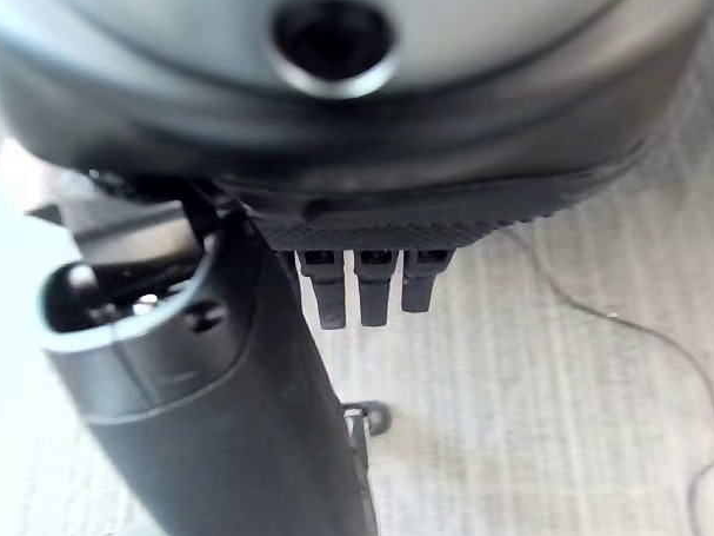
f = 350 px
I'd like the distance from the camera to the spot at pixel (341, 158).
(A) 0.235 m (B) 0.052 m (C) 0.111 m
(B)
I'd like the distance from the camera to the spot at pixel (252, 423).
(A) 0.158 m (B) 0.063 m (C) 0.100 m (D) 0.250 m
(B)
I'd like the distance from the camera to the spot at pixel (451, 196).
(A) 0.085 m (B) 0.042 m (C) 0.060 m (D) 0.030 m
(C)
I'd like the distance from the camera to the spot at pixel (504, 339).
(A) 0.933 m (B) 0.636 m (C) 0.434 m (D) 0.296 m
(B)
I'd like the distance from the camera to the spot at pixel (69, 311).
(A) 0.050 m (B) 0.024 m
(A)
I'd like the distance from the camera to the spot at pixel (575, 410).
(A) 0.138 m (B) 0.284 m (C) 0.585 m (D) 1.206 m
(C)
